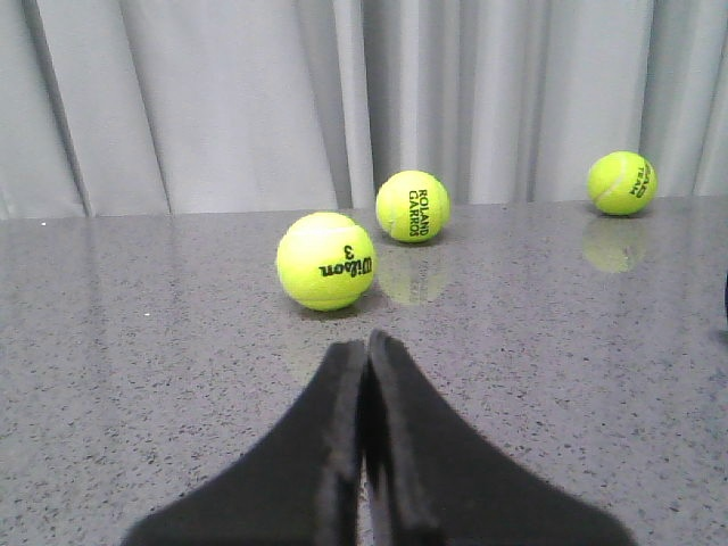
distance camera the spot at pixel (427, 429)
80 millimeters
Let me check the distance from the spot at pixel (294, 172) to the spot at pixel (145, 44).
206 millimeters
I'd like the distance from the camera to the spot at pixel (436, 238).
549 millimeters
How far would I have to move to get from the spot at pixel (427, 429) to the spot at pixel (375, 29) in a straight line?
602 millimeters
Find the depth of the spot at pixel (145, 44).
603 millimeters
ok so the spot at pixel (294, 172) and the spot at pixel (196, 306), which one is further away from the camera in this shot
the spot at pixel (294, 172)
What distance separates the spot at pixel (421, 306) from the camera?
399 millimeters
